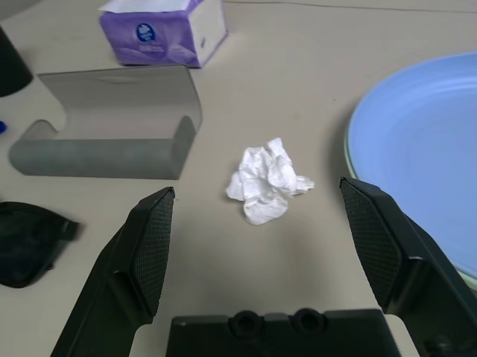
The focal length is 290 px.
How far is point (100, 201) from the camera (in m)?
0.23
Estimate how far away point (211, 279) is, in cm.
17.4
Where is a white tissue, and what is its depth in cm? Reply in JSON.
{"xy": [265, 178], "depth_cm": 19.0}
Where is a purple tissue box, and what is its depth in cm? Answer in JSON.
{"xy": [186, 37], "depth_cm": 32.4}
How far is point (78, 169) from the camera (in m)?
0.24
